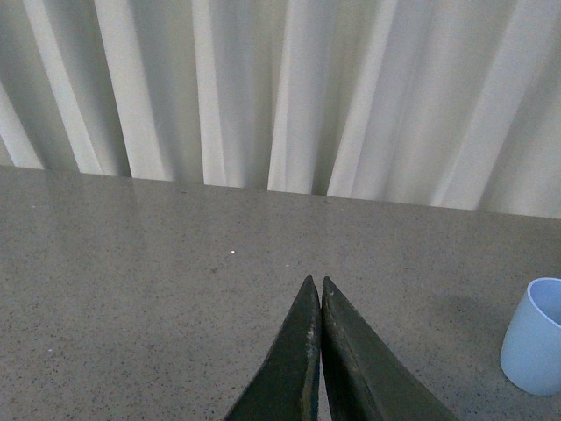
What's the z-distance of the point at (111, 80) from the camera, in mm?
597 millimeters

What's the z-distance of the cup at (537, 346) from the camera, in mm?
322 millimeters

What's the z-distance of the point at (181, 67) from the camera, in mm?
593 millimeters

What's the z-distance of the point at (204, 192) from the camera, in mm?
681 millimeters

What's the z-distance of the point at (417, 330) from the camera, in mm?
415 millimeters

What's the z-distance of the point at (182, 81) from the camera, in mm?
606 millimeters

